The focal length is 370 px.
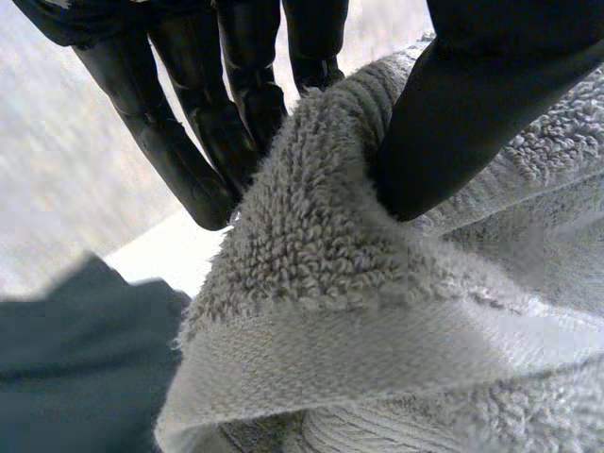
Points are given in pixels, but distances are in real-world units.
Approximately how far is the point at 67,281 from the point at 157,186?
35.6 cm

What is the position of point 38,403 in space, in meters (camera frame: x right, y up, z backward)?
(-0.210, -0.138, -0.292)

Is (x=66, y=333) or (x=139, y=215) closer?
(x=66, y=333)

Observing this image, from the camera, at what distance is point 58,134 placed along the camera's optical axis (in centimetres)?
59.2

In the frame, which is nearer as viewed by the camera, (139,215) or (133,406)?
(133,406)

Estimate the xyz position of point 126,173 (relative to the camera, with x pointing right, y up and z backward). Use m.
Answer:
(-0.323, 0.104, -0.676)

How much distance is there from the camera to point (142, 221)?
2.409ft

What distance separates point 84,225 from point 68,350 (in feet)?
1.325

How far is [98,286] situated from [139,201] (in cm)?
35.7

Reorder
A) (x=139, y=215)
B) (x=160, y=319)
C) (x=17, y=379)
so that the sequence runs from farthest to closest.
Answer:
(x=139, y=215)
(x=160, y=319)
(x=17, y=379)

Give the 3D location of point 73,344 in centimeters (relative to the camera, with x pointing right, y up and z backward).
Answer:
(-21.4, -10.7, -34.2)

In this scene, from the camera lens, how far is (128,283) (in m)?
0.414

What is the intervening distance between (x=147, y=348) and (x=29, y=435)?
12.3 cm

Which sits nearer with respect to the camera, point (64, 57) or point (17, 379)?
point (17, 379)

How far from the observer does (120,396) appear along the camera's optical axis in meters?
0.316

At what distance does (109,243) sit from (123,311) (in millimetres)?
388

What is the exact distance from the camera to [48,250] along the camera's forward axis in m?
0.660

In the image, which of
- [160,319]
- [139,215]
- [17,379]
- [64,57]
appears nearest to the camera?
[17,379]

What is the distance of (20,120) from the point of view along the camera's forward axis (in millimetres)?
559

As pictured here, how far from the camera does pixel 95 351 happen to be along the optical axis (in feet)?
1.145

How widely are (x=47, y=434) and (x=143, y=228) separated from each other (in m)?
0.515

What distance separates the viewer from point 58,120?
58.5 centimetres

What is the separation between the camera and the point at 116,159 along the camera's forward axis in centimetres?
65.7
